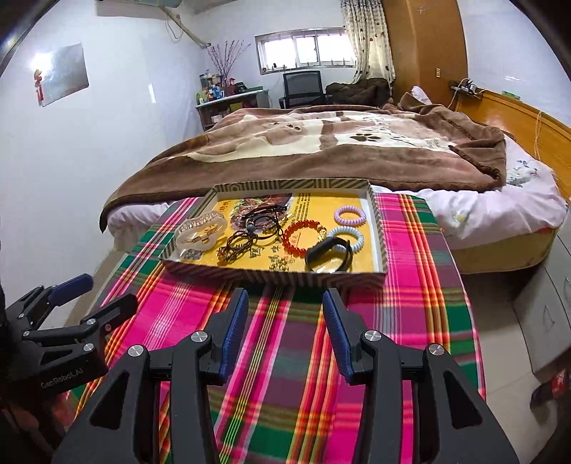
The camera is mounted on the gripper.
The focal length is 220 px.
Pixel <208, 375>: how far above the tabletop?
Its height is 152 mm.
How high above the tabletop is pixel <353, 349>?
It's 145 mm up.
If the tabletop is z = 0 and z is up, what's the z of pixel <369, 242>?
It's 0 mm up.
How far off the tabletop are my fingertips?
The drop is 114 mm.
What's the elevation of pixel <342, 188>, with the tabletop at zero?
It's 15 mm up.
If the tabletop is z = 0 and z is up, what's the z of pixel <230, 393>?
Its height is 0 mm.
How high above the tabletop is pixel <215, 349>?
Its height is 152 mm.
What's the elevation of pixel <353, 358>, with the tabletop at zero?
Its height is 146 mm.
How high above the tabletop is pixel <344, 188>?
Its height is 15 mm.
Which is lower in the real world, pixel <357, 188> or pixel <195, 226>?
It's pixel <357, 188>.
